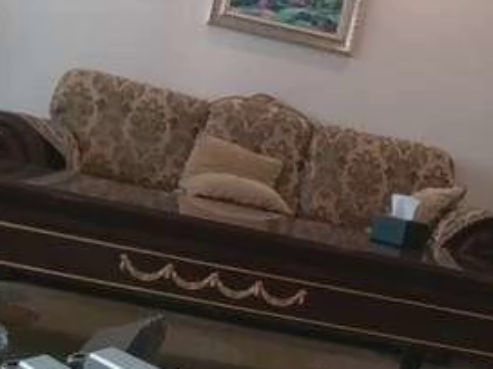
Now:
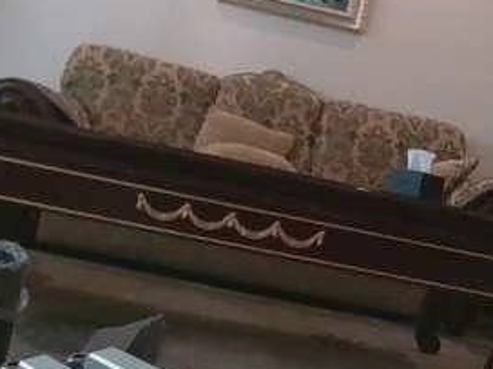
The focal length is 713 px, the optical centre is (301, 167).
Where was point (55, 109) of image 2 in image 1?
[43, 142]
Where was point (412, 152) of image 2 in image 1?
[396, 197]
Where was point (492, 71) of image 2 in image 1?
[481, 93]
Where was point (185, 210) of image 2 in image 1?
[168, 270]
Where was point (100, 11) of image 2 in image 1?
[90, 35]
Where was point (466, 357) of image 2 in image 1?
out of view
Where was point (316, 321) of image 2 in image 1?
[303, 356]
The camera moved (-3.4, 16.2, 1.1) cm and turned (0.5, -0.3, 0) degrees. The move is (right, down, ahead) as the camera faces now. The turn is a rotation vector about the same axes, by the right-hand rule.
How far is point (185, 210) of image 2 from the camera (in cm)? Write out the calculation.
Same point in image 1: (168, 270)
Lens distortion: small
Without the rotation = (168, 270) rotated by (-0.5, 0.3, 0) degrees = (172, 276)
Shift in y = 276 - 210 = 66 px
Pixels from centre = 276 - 167 = 109 px
Depth = (focal length × move down - pixels from centre × move ahead) / shift = (713 × 16.2 - 109 × 1.1) / 66 = (11550.6 - 119.9) / 66 = 11430.7 / 66 = 173.2 cm
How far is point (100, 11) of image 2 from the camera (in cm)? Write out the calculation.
Same point in image 1: (90, 35)
Lens distortion: small
Without the rotation = (90, 35) rotated by (-0.5, 0.3, 0) degrees = (94, 42)
Shift in y = 42 - 11 = 31 px
Pixels from centre = 42 - 167 = -125 px
Depth = (focal length × move down - pixels from centre × move ahead) / shift = (713 × 16.2 - (-125) × 1.1) / 31 = (11550.6 - (-137.5)) / 31 = 11688.1 / 31 = 377.0 cm
